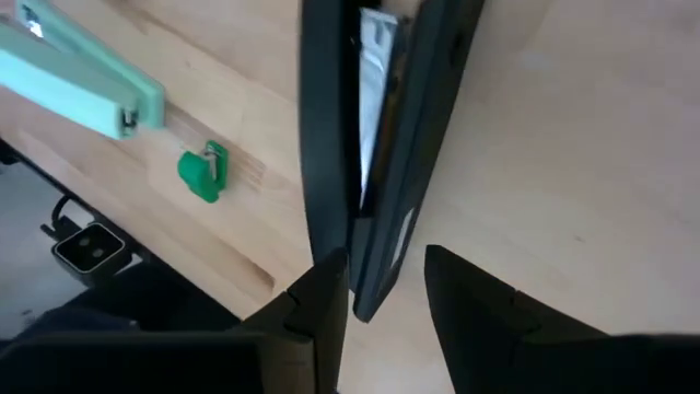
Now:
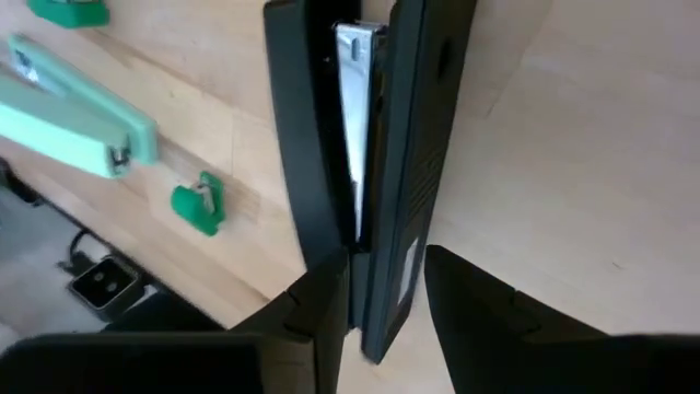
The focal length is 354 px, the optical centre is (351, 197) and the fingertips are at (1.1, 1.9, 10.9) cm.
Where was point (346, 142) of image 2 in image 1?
[359, 119]
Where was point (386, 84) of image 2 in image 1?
[405, 68]
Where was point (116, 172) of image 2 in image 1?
[124, 134]
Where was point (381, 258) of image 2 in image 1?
[381, 228]
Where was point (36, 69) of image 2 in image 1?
[42, 25]
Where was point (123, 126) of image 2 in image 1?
[133, 90]
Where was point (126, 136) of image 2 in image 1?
[136, 100]
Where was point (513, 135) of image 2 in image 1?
[504, 118]
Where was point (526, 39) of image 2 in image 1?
[524, 36]
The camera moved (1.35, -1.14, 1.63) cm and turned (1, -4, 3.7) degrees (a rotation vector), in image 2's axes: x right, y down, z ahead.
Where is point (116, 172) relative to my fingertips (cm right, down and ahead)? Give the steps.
In image 1: (124, 134)
Lens distortion: small
With the camera's turn undone = (124, 134) rotated by (-1, 4, -3.7) degrees = (155, 156)
Shift in x = 155 − 116 = 39 px
Pixels from centre = 155 − 351 = -196 px
Depth = (focal length × move right − pixels from centre × move ahead) ÷ shift = (354 × 1.35 − (-196) × 1.63) ÷ 39 = (477.9 − (-319.48)) ÷ 39 = 797.38 ÷ 39 = 20.4 cm
Right of the camera ≈ -13.7 cm
Down from the camera ≈ -1.5 cm
From the fingertips = (right, down, depth) − fingertips = (-13.7, -1.5, 20.4) − (1.1, 1.9, 10.9) = (-14.8, -3.4, 9.5) cm
Between the fingers? no
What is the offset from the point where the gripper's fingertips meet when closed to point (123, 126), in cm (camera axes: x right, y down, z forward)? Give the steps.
In image 1: (133, 90)
Lens distortion: small
With the camera's turn undone = (133, 90) rotated by (-1, 4, -3.7) degrees = (161, 114)
Shift in x = 161 − 123 = 38 px
Pixels from centre = 161 − 351 = -190 px
Depth = (focal length × move right − pixels from centre × move ahead) ÷ shift = (354 × 1.35 − (-190) × 1.63) ÷ 38 = (477.9 − (-309.7)) ÷ 38 = 787.6 ÷ 38 = 20.7 cm
Right of the camera ≈ -13.5 cm
Down from the camera ≈ -4.2 cm
From the fingertips = (right, down, depth) − fingertips = (-13.5, -4.2, 20.7) − (1.1, 1.9, 10.9) = (-14.6, -6.1, 9.8) cm
Between the fingers? no
